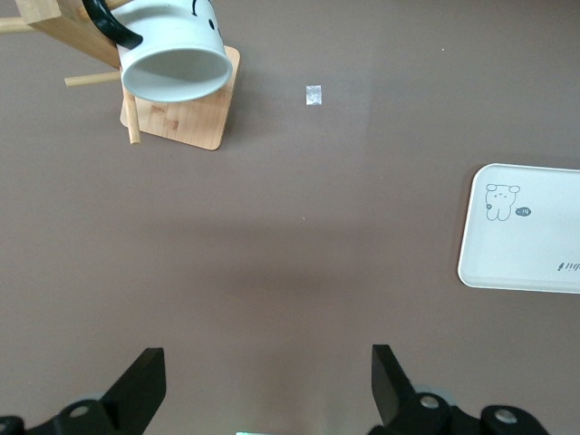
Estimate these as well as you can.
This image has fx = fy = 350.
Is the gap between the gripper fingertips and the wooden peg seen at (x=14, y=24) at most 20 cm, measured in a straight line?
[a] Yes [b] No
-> [b]
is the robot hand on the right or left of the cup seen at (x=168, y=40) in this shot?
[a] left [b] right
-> [b]
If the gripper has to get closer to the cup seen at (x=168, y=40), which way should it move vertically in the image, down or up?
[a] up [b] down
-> [a]
